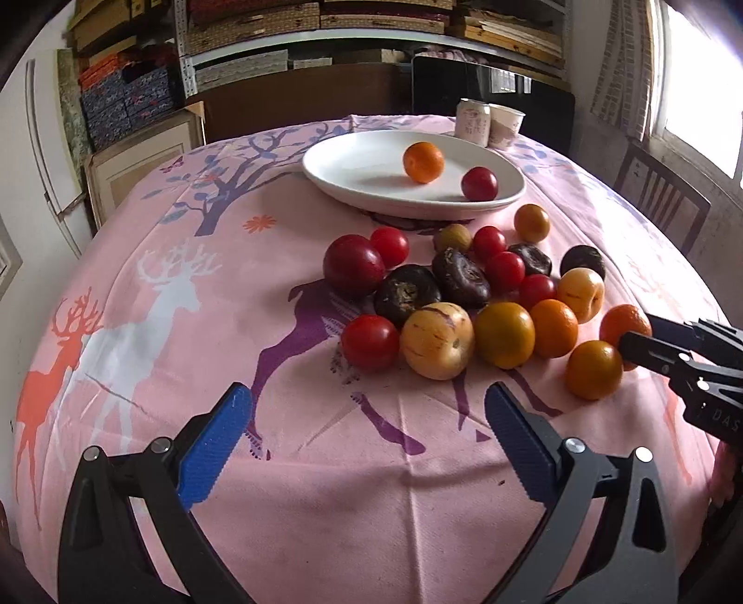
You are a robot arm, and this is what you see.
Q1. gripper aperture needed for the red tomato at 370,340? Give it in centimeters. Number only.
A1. 3.0

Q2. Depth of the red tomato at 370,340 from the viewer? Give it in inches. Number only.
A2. 5.6

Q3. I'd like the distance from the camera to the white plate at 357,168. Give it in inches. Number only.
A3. 12.8

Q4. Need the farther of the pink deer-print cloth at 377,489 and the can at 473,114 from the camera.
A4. can

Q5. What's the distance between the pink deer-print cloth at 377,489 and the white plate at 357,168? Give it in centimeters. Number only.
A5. 33.1

